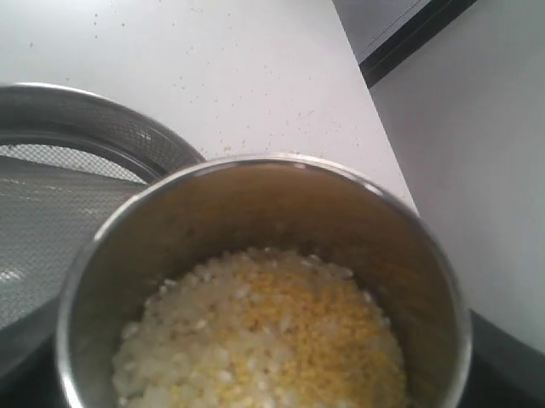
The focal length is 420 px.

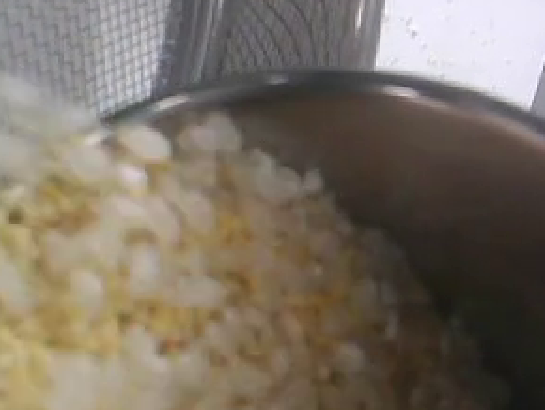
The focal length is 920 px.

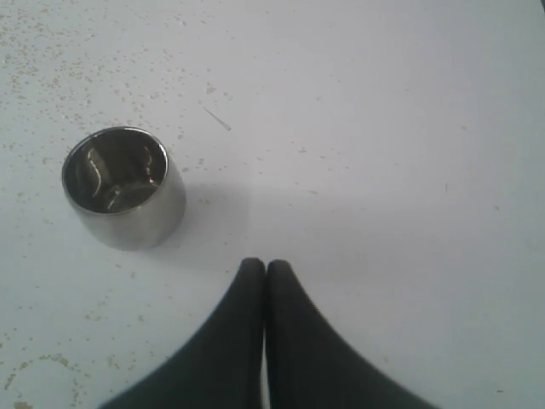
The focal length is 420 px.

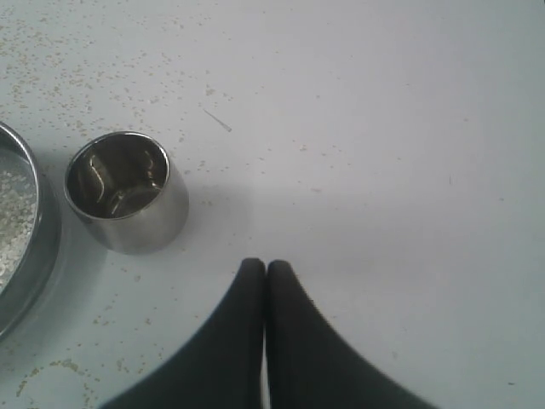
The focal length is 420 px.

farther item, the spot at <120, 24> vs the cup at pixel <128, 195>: the spot at <120, 24>
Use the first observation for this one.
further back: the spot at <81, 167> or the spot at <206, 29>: the spot at <206, 29>
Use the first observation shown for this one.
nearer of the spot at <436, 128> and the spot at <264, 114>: the spot at <264, 114>
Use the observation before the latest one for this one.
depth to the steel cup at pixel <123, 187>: 14 inches
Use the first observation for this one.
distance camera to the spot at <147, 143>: 11 inches
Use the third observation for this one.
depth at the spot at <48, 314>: 13 inches
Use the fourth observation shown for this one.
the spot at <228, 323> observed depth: 3 inches
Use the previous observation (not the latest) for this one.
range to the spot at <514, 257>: 14 inches
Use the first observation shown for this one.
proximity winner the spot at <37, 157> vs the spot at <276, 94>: the spot at <37, 157>
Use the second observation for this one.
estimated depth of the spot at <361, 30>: 8 inches
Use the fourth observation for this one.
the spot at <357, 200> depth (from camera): 15 inches
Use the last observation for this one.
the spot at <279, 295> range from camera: 4 inches
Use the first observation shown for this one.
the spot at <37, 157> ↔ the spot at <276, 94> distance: 12 inches
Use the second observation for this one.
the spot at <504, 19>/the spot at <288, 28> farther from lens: the spot at <504, 19>
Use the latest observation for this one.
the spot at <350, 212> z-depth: 14 inches
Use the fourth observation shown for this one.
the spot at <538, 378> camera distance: 12 inches
